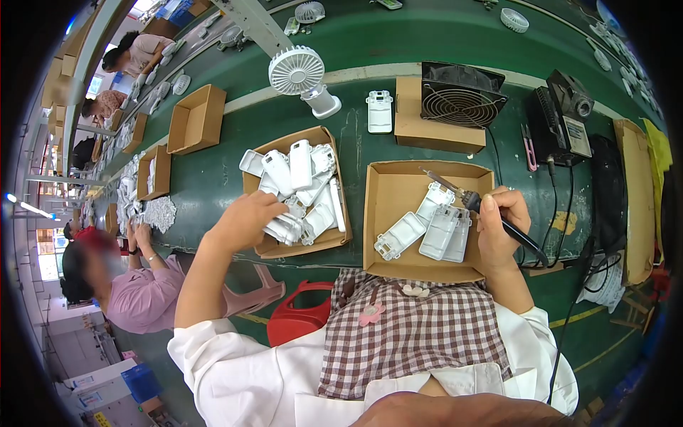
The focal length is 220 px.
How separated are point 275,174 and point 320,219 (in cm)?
12.7

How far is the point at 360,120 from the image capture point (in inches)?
16.41

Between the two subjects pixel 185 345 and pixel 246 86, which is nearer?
pixel 185 345

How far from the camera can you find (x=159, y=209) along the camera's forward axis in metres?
0.579

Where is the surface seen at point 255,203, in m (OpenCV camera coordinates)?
(-0.152, -0.027, 0.347)

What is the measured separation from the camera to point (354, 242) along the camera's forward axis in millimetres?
425

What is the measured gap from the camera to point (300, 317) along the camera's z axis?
2.646ft

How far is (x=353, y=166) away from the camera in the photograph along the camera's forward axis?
421 millimetres

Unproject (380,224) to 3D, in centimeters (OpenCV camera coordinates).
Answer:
(6.6, 0.9, 40.8)

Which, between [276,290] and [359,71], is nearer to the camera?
[359,71]

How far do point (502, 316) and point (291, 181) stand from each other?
0.407 metres

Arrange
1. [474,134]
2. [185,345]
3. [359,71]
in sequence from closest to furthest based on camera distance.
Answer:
[185,345]
[474,134]
[359,71]

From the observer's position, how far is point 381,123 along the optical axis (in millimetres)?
394

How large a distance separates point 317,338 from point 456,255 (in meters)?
0.272

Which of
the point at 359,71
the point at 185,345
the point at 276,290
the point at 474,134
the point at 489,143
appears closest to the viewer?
the point at 185,345

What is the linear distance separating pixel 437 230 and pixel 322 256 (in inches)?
8.95

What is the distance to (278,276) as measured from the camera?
1.236 m

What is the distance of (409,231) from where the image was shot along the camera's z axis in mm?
375

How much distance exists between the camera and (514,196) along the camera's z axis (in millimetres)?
196

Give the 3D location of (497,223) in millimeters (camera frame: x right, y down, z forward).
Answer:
(170, 4, 203)

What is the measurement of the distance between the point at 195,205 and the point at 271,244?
31.5 cm

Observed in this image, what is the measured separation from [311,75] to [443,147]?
26.5 cm
